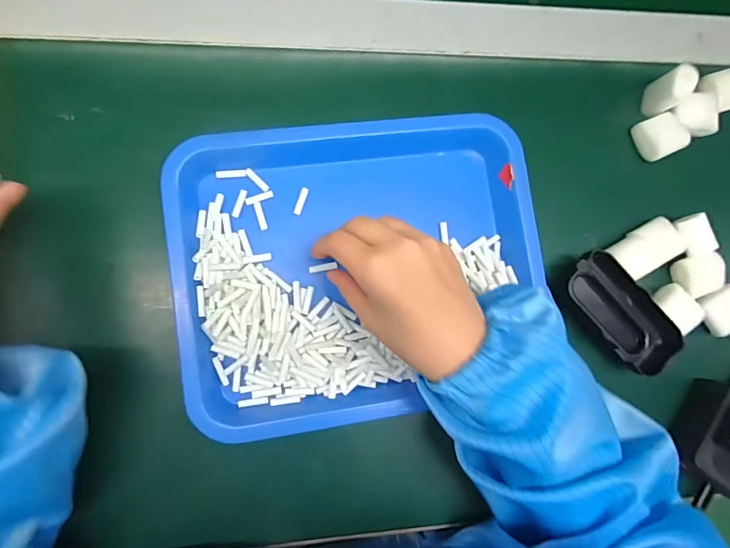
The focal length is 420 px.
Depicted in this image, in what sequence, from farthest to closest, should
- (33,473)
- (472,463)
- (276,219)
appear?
(276,219)
(472,463)
(33,473)

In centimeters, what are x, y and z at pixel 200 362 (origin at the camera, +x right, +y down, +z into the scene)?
(-11.9, 6.4, 29.3)

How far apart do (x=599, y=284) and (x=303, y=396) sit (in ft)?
0.898

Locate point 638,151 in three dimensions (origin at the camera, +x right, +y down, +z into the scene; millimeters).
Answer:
(251, -113, 401)

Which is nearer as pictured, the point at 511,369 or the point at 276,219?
the point at 511,369

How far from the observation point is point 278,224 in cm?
32.8

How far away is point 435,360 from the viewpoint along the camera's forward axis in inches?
9.75

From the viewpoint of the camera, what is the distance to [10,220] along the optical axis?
30.0 cm

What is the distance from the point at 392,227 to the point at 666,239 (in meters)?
0.266

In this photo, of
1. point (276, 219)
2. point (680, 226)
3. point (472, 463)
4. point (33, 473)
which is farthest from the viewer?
point (680, 226)

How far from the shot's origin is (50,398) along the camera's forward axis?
0.226 meters

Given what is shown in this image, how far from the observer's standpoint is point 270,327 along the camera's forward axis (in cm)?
30.9

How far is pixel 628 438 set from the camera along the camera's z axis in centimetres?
30.3

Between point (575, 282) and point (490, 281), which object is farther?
point (575, 282)

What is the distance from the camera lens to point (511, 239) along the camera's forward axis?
0.352m

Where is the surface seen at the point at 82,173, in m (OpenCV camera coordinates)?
(-0.225, -0.080, 0.318)

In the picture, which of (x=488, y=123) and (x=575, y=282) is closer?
(x=488, y=123)

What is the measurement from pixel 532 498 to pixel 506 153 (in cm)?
25.1

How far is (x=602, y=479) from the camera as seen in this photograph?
0.262 metres

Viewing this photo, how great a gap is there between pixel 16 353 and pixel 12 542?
104 millimetres

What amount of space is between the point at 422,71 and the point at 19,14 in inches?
12.57

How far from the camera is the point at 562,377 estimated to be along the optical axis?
243mm

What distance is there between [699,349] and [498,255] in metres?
0.214
